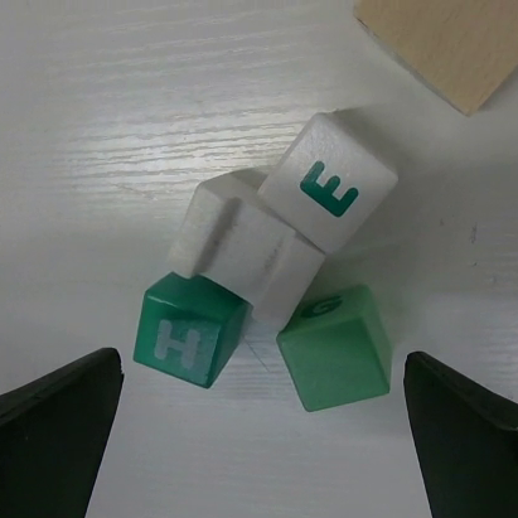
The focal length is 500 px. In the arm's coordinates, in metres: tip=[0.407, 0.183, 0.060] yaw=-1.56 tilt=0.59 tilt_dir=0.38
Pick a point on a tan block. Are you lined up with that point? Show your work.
Tan block: at (465, 44)
Going straight down, the gripper lands at: (271, 345)
Gap right in the image ≈ 0.051 m
Gap up in the image ≈ 0.087 m
Image right, in the arm's axes = (cos(yaw), sin(yaw)) = (cos(-1.56), sin(-1.56)) = (0.011, -1.000)
Image up, in the arm's axes = (-sin(yaw), cos(yaw)) = (1.000, 0.011)
Move = gap right · image right + gap up · image up = 0.051 · (0.011, -1.000) + 0.087 · (1.000, 0.011) = (0.088, -0.050) m
Target = tip + move = (0.407, 0.183) + (0.088, -0.050) = (0.495, 0.133) m
Length of the move = √(0.088² + (-0.050)²) = 0.101 m
Lined up (within 0.02 m)? 0.101 ≥ 0.02, so no
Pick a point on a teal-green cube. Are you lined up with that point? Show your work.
Teal-green cube: at (334, 343)
Going straight down, the gripper lands at: (271, 345)
Gap right in the image ≈ 0.021 m
Gap up in the image ≈ 0.003 m
Image right, in the arm's axes = (cos(yaw), sin(yaw)) = (cos(-1.56), sin(-1.56)) = (0.011, -1.000)
Image up, in the arm's axes = (-sin(yaw), cos(yaw)) = (1.000, 0.011)
Move = gap right · image right + gap up · image up = 0.021 · (0.011, -1.000) + 0.003 · (1.000, 0.011) = (0.003, -0.021) m
Target = tip + move = (0.407, 0.183) + (0.003, -0.021) = (0.410, 0.162) m
Length of the move = √(0.003² + (-0.021)²) = 0.021 m
Lined up (within 0.02 m)? 0.021 ≥ 0.02, so no
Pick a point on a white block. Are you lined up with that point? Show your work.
White block: at (332, 182)
Going straight down, the gripper lands at: (271, 345)
Gap right in the image ≈ 0.019 m
Gap up in the image ≈ 0.052 m
Image right, in the arm's axes = (cos(yaw), sin(yaw)) = (cos(-1.56), sin(-1.56)) = (0.011, -1.000)
Image up, in the arm's axes = (-sin(yaw), cos(yaw)) = (1.000, 0.011)
Move = gap right · image right + gap up · image up = 0.019 · (0.011, -1.000) + 0.052 · (1.000, 0.011) = (0.052, -0.018) m
Target = tip + move = (0.407, 0.183) + (0.052, -0.018) = (0.459, 0.165) m
Length of the move = √(0.052² + (-0.018)²) = 0.055 m
Lined up (within 0.02 m)? 0.055 ≥ 0.02, so no
